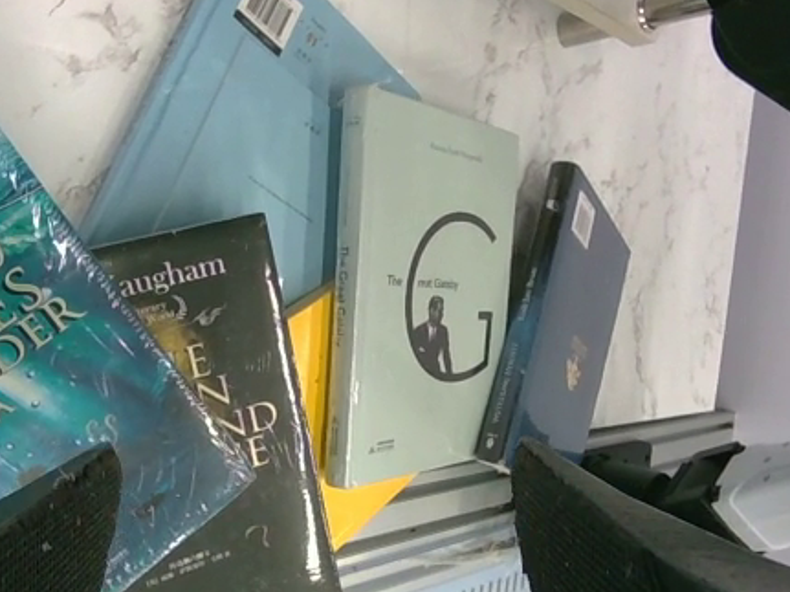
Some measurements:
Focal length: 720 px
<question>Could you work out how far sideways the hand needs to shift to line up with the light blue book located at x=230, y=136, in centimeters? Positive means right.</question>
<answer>-4.4</answer>
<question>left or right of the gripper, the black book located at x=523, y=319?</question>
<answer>right</answer>
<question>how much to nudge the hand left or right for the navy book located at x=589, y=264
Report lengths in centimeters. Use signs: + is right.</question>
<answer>20.3</answer>
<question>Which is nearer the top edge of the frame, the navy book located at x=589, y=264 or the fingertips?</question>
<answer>The navy book located at x=589, y=264.</answer>
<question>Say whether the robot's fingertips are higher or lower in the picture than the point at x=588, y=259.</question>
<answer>Lower.</answer>
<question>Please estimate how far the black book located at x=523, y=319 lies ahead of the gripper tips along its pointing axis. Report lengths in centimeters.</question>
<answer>25.2</answer>
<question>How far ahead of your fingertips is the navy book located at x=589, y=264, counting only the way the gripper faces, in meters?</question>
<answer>0.317</answer>
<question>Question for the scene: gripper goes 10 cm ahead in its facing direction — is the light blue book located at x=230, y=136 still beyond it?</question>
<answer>Yep.</answer>
